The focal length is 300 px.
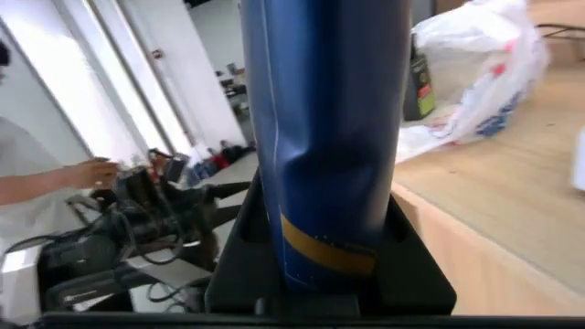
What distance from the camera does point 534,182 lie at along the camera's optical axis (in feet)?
0.919

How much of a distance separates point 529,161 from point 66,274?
0.690 m

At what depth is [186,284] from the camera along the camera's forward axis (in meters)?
0.496

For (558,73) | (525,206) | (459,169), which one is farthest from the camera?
(558,73)

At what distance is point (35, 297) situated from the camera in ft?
1.600

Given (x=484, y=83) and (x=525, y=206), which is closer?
(x=525, y=206)

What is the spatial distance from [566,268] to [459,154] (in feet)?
0.645

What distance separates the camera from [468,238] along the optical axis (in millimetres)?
259

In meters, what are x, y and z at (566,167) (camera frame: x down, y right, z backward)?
(0.003, 0.263, -0.279)

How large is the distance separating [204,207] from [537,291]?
43.2 cm

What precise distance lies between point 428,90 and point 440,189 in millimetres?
244

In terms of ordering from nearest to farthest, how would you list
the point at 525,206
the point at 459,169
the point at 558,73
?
the point at 525,206
the point at 459,169
the point at 558,73

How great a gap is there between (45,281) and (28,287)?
21 millimetres

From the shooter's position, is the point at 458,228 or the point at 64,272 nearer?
the point at 458,228

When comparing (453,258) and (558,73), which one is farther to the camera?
(558,73)

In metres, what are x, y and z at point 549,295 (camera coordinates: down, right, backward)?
(0.085, 0.169, -0.191)

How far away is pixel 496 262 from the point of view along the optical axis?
228 millimetres

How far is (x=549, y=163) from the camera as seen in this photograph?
29.5cm

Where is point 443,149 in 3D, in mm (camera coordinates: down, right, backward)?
(-20, 205, -394)

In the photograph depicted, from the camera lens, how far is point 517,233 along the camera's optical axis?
240 mm

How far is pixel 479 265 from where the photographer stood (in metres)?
0.253

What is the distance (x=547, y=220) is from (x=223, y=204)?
18.30 inches

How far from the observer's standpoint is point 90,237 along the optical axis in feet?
1.627
